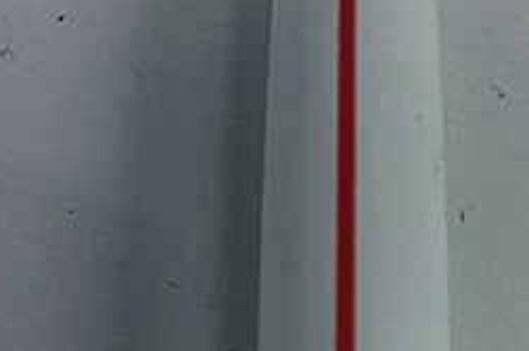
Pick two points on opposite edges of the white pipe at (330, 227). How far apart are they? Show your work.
Real size ≈ 2.8 cm
Endpoints: (264, 227), (444, 227)
Size in the image = 444 - 264 = 180 px
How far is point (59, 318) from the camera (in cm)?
11.0
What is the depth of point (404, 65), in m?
0.12
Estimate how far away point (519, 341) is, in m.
0.10
